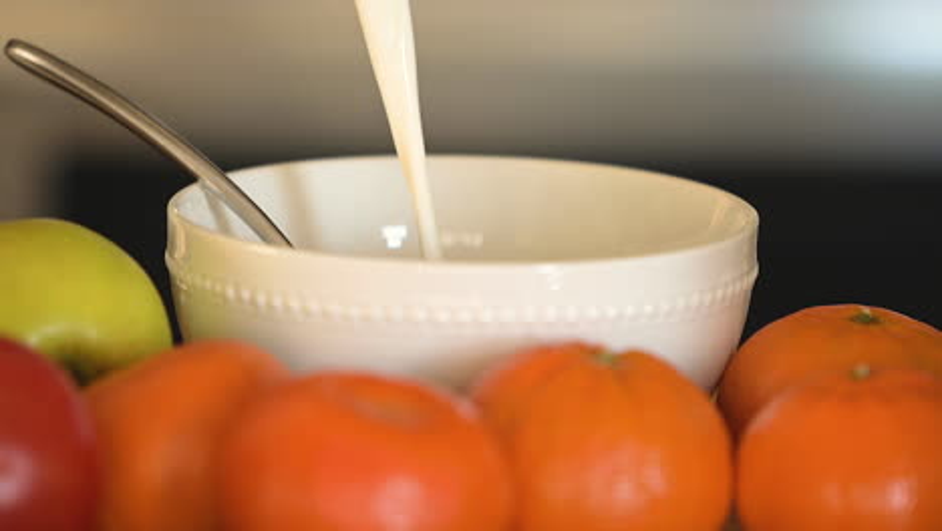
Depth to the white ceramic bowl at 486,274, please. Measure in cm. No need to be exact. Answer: about 47 cm
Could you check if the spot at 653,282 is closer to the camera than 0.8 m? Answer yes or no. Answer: yes
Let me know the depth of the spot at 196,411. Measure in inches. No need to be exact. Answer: about 17 in
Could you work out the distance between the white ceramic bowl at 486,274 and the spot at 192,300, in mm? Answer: about 88 mm
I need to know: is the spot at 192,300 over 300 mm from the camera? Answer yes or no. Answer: yes
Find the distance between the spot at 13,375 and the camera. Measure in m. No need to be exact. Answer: about 0.41 m
